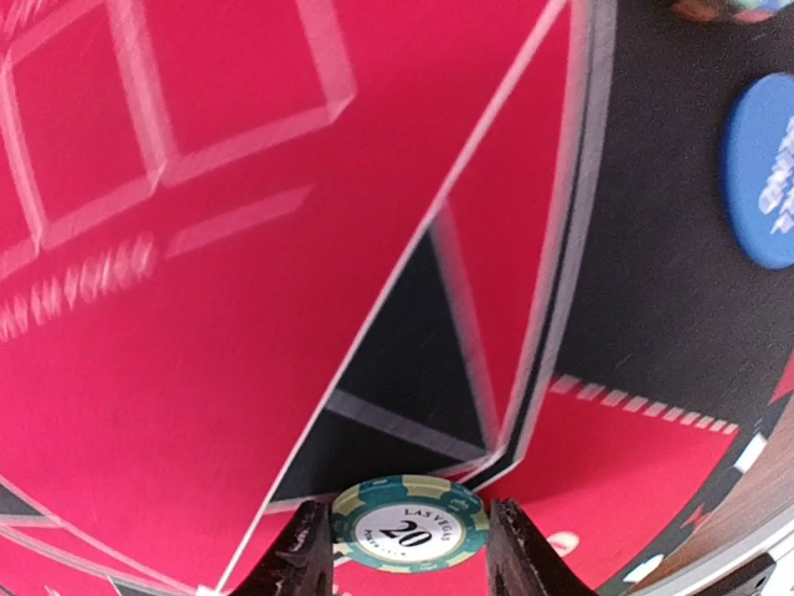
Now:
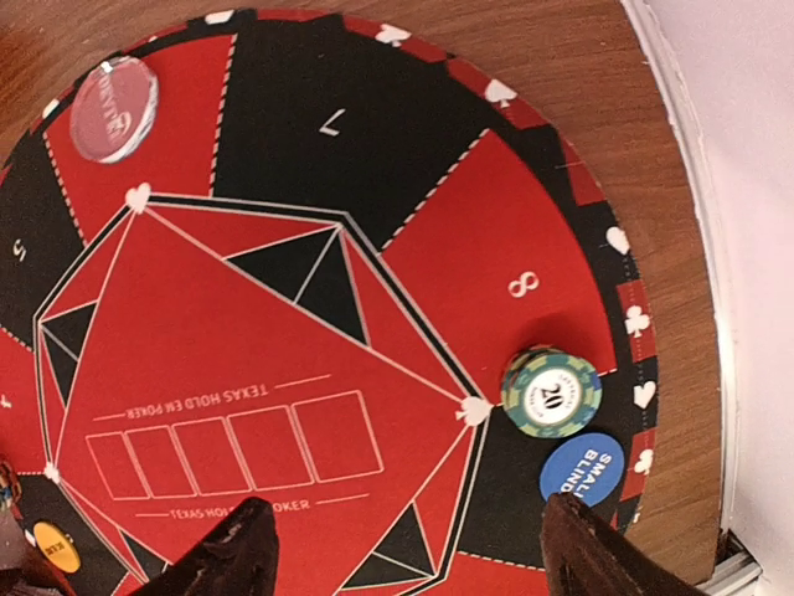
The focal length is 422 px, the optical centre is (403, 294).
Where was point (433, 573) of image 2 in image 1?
[492, 447]
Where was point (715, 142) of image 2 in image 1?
out of view
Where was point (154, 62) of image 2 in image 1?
out of view
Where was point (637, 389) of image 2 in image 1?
out of view
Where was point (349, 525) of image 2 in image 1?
[259, 315]
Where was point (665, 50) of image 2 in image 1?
out of view
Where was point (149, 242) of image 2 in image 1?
out of view
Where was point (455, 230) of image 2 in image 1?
out of view
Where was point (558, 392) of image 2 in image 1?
out of view
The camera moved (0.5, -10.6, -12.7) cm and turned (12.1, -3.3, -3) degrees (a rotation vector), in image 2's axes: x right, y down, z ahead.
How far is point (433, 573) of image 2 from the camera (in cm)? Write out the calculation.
Same point in image 1: (492, 447)
Lens distortion: too large to triangulate
Depth: about 20.7 cm
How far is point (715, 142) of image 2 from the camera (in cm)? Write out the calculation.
Same point in image 1: out of view, so can't triangulate
Depth: about 21.4 cm
